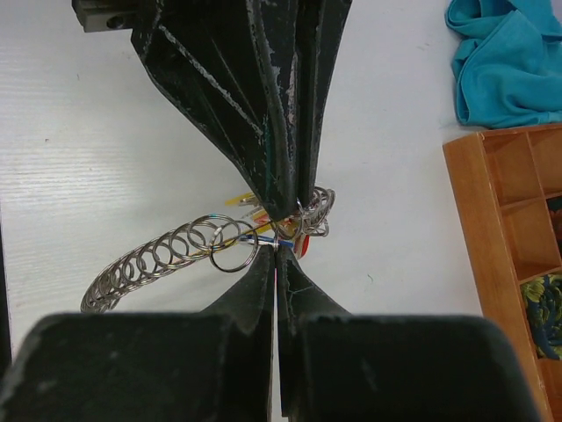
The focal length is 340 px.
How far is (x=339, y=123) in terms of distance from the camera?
1.194 feet

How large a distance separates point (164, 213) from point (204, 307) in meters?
0.085

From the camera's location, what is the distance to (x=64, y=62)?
0.893ft

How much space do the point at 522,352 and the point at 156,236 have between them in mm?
395

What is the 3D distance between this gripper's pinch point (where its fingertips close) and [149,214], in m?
0.169

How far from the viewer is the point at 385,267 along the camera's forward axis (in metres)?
0.361

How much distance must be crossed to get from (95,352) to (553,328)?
46.7cm

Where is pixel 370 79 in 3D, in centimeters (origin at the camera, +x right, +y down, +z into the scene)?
(10.1, -15.1, 38.8)

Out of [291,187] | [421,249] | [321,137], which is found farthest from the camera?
[421,249]

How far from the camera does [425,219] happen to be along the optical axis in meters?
0.391

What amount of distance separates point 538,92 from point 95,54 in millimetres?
500

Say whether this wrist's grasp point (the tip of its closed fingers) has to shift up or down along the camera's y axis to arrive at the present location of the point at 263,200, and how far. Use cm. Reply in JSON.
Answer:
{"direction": "up", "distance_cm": 2.1}

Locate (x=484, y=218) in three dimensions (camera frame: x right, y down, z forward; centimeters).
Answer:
(22.8, 0.7, 38.1)

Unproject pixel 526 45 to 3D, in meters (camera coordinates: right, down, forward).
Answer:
(0.293, -0.199, 0.406)

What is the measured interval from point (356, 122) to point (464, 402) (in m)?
0.368

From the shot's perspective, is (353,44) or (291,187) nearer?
(291,187)

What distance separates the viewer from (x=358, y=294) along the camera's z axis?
1.130 ft

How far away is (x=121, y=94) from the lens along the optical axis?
11.23 inches

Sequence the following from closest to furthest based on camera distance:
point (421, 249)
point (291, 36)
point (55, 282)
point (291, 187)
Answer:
point (291, 36) → point (291, 187) → point (55, 282) → point (421, 249)

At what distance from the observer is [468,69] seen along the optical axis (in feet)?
1.385

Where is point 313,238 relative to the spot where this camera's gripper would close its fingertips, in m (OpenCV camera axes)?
(0.033, 0.009, 0.183)

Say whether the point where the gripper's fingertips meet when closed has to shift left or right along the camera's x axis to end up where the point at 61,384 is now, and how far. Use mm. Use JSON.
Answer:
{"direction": "left", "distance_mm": 17}

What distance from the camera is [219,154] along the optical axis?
0.310 metres

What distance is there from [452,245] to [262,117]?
0.368m

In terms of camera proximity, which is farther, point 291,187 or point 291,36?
point 291,187

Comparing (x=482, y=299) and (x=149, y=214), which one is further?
(x=482, y=299)

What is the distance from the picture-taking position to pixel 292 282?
0.323ft
